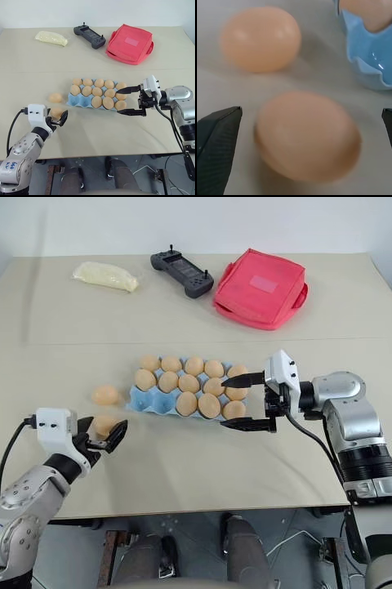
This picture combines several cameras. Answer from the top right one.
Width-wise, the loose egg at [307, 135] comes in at 0.046 m.
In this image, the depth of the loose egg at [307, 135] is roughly 0.080 m.
